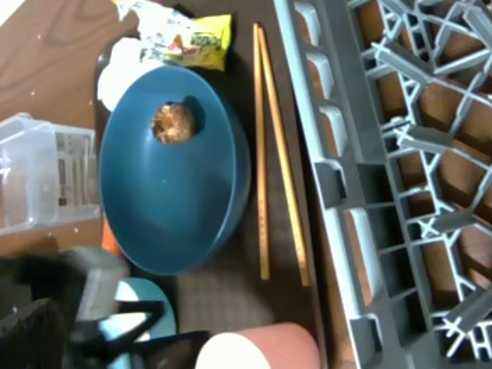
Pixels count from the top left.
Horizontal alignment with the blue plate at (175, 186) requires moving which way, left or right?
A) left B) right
A) left
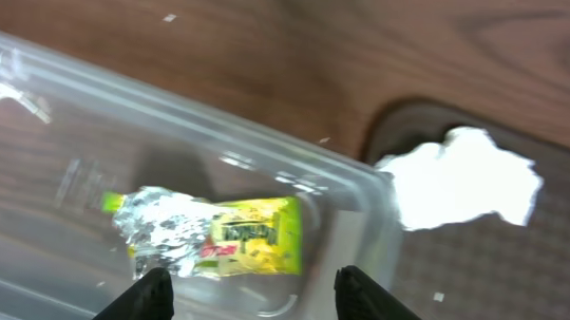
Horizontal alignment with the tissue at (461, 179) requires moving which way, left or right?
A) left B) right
B) right
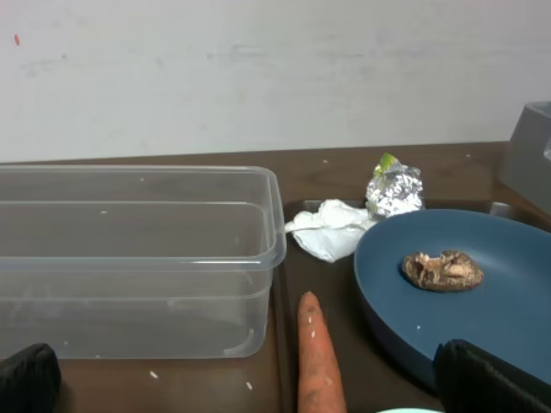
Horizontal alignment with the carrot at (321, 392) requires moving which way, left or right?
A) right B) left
A) right
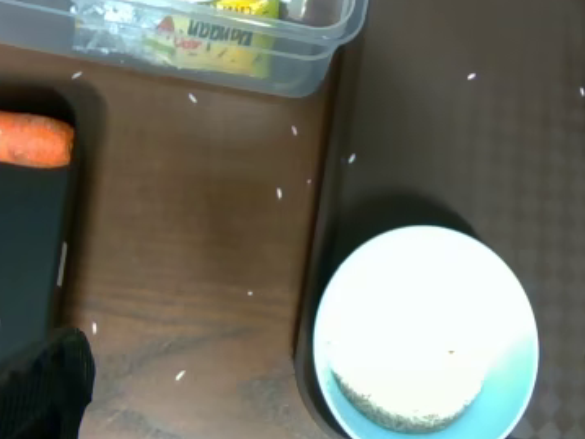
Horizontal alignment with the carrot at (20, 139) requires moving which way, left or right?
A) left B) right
A) left
